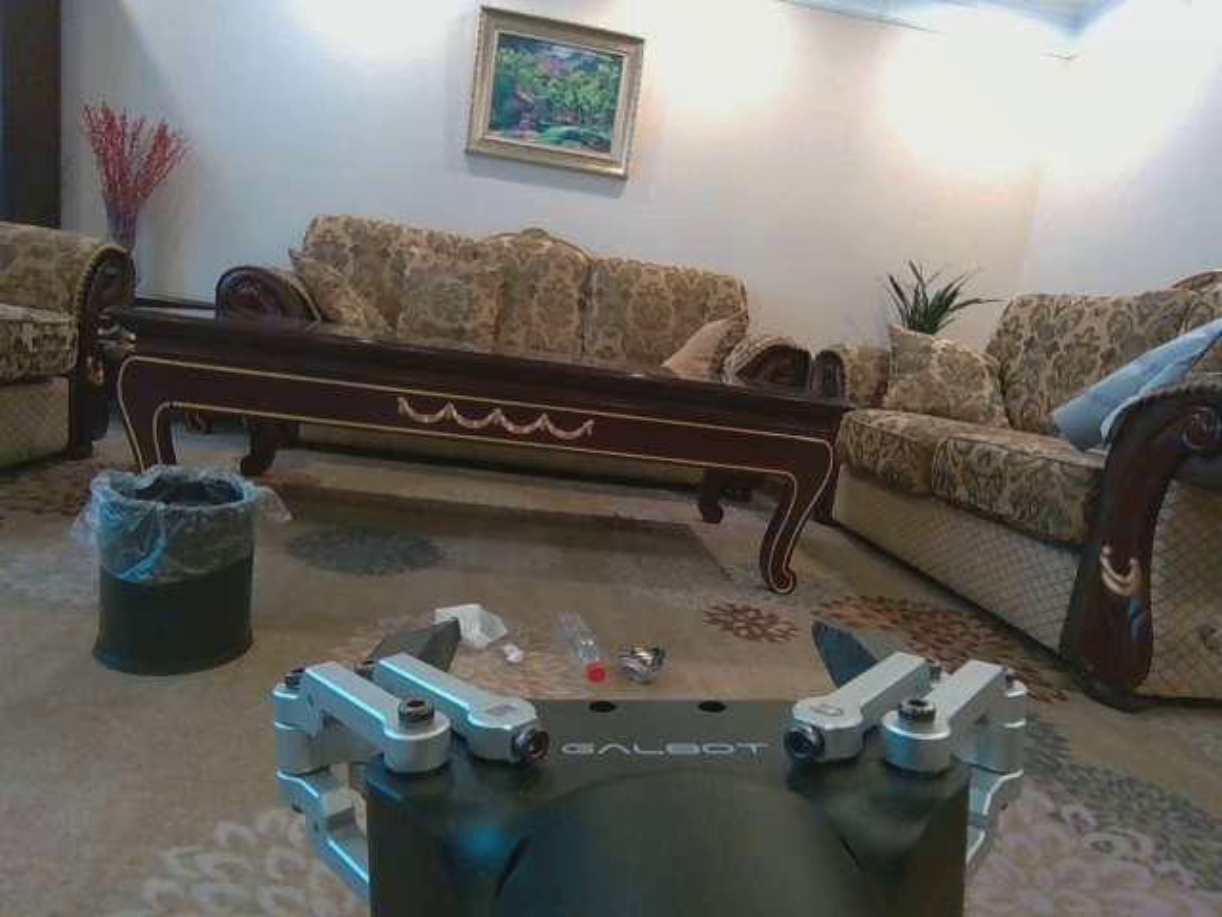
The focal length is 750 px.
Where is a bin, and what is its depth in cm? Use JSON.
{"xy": [174, 566], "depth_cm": 109.3}
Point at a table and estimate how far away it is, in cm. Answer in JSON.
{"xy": [480, 402], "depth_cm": 173.6}
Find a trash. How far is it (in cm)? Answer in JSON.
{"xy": [581, 644], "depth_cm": 132.0}
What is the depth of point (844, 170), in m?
3.80
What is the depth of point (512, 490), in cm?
269.9
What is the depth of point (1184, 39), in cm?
318.7
